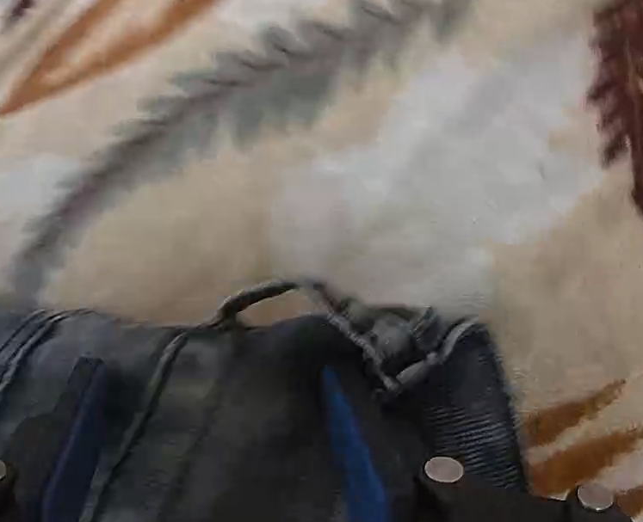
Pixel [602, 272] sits 0.14 m from the camera.
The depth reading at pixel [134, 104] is 0.22 m.
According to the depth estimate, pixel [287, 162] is 0.18 m from the camera.
